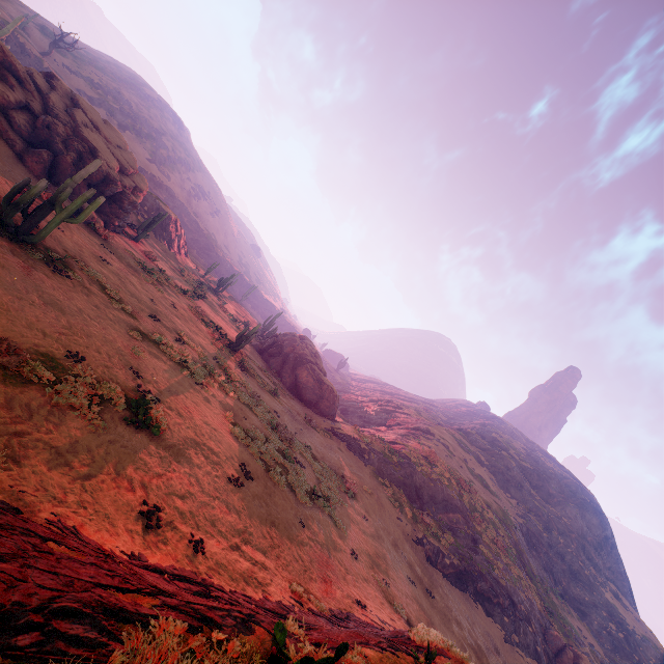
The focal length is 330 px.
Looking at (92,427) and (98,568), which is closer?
(98,568)

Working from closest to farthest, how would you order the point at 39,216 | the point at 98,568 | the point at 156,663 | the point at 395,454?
the point at 156,663 → the point at 98,568 → the point at 39,216 → the point at 395,454

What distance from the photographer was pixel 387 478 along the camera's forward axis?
28750 mm

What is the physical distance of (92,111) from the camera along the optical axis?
945 inches

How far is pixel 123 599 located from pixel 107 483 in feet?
14.2

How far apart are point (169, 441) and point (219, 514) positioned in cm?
250

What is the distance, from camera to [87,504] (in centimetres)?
589

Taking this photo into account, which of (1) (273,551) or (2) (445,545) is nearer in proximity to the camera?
(1) (273,551)

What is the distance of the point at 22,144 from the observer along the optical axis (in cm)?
1827

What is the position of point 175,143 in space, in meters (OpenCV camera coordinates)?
(-34.24, -41.30, 72.81)

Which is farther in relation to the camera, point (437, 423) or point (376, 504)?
point (437, 423)

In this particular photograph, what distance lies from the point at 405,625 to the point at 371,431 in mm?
34106

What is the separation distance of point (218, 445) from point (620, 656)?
2093 inches

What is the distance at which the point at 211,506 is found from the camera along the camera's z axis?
348 inches

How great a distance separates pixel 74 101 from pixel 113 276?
15.9 metres

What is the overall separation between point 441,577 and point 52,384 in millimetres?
26919

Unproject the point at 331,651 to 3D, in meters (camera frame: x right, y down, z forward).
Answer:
(-0.01, 4.46, 4.64)

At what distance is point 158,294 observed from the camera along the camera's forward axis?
68.0 ft

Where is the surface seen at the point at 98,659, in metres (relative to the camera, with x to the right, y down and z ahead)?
(-1.55, 2.17, 2.20)

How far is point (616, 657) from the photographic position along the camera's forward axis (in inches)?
1409

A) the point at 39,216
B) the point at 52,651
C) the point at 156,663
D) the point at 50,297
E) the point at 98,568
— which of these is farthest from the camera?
the point at 39,216

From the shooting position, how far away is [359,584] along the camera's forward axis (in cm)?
1241

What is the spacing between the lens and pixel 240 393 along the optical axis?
18.6 metres
